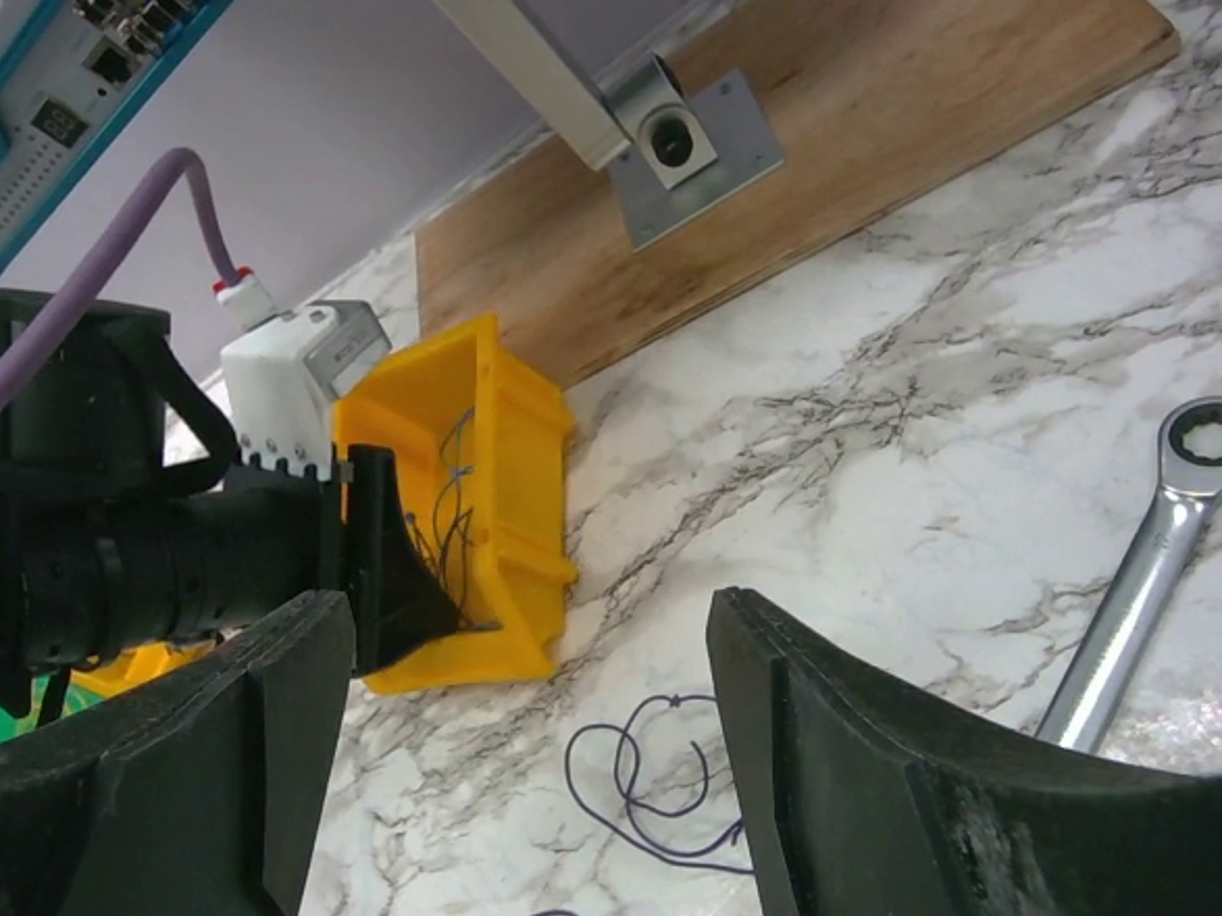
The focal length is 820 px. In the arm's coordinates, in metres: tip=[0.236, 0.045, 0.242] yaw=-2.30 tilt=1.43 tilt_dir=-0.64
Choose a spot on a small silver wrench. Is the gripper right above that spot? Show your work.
Small silver wrench: pixel (1081, 713)
Spot straight below the gripper: (883, 803)
Offset right in the picture: about 0.076 m
Offset up in the picture: about 0.021 m
Picture right, in the arm's axes = (cos(yaw), sin(yaw)) = (cos(-2.30), sin(-2.30)) = (-0.666, -0.746)
Picture up, in the arm's axes = (-sin(yaw), cos(yaw)) = (0.746, -0.666)
Move = offset right * picture right + offset up * picture up = 0.076 * (-0.666, -0.746) + 0.021 * (0.746, -0.666) = (-0.035, -0.071) m
Goal = tip + move = (0.236, 0.045) + (-0.035, -0.071) = (0.201, -0.026) m
Distance to move = sqrt((-0.035)^2 + (-0.071)^2) = 0.079 m
Lined up (within 0.02 m)? 0.079 >= 0.02, so no
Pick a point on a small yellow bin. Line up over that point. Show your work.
Small yellow bin: pixel (411, 406)
Spot straight below the gripper: (883, 803)
Offset right in the picture: about -0.216 m
Offset up in the picture: about 0.246 m
Picture right, in the arm's axes = (cos(yaw), sin(yaw)) = (cos(-2.30), sin(-2.30)) = (-0.666, -0.746)
Picture up, in the arm's axes = (-sin(yaw), cos(yaw)) = (0.746, -0.666)
Move = offset right * picture right + offset up * picture up = -0.216 * (-0.666, -0.746) + 0.246 * (0.746, -0.666) = (0.327, -0.003) m
Goal = tip + move = (0.236, 0.045) + (0.327, -0.003) = (0.563, 0.042) m
Distance to move = sqrt(0.327^2 + (-0.003)^2) = 0.327 m
Lined up already (within 0.02 m)? 0.327 >= 0.02, so no
